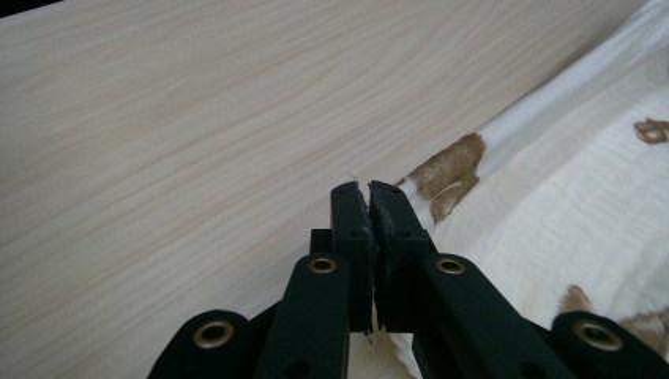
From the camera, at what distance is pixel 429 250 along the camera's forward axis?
80 millimetres

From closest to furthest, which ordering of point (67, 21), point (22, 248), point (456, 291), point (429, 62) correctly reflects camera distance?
point (456, 291), point (22, 248), point (429, 62), point (67, 21)

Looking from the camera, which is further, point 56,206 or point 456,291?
point 56,206

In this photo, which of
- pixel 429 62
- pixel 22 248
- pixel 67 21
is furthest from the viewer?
pixel 67 21

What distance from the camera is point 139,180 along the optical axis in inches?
7.51

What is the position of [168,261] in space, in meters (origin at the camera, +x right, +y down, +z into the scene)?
(-0.080, 0.034, 0.164)

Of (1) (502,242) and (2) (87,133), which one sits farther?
(2) (87,133)

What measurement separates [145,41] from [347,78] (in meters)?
0.165

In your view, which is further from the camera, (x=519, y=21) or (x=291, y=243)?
(x=519, y=21)

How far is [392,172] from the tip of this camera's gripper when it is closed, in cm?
8.7

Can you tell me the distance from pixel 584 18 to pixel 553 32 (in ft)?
0.138

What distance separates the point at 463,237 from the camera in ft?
0.565

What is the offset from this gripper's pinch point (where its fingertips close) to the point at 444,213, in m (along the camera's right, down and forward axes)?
(0.048, 0.005, 0.066)

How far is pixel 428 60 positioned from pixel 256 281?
201 millimetres

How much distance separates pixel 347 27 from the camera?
28.2 centimetres

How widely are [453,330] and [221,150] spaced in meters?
0.177

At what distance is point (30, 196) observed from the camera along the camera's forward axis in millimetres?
184

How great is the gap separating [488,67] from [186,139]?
21.7 cm

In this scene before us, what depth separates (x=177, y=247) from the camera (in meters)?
0.168

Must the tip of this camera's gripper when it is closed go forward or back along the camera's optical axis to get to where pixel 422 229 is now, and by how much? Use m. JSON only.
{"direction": "back", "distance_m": 0.034}

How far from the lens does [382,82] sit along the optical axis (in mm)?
241

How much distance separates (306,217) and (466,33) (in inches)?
8.32

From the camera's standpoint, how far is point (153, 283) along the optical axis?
0.158 metres

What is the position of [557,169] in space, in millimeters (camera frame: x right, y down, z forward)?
(129, -12, 197)

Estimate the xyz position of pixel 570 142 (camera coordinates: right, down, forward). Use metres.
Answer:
(0.145, -0.029, 0.210)

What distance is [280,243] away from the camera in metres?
0.169

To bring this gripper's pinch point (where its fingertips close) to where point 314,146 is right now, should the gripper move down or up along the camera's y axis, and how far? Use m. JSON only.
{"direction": "up", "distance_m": 0.034}
